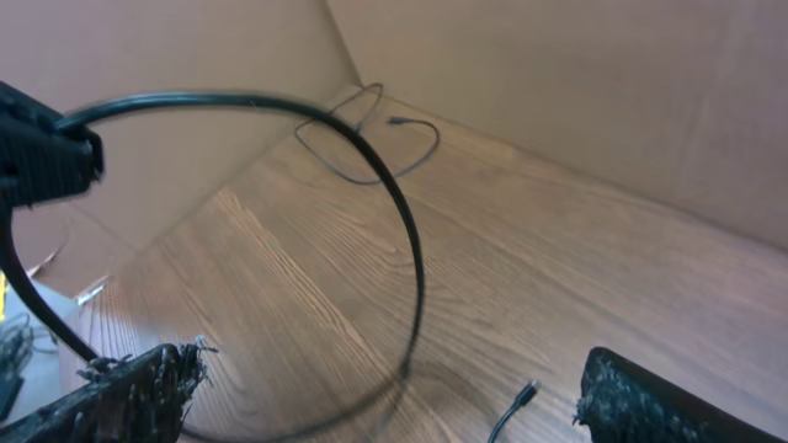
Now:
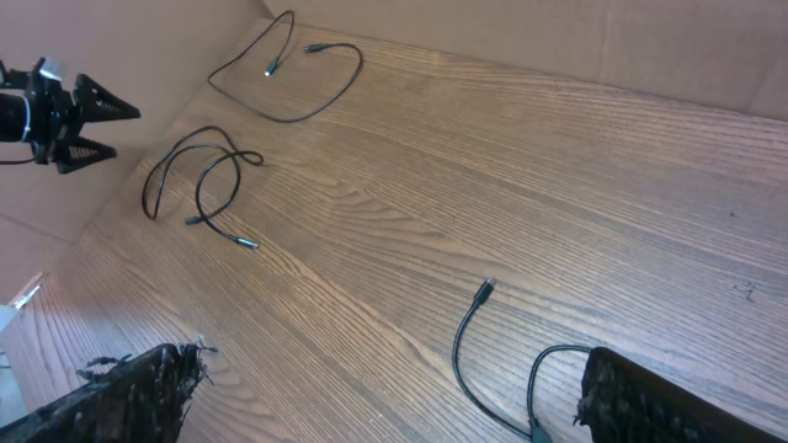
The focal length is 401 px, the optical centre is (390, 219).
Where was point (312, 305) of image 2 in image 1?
[350, 367]
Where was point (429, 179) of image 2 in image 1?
[486, 266]
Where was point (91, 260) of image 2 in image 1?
[153, 273]
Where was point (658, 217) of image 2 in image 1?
[723, 357]
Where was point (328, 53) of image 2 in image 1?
[407, 127]
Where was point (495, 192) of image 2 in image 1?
[551, 294]
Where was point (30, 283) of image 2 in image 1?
[95, 283]
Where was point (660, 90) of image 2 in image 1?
[736, 227]
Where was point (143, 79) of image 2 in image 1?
[239, 121]
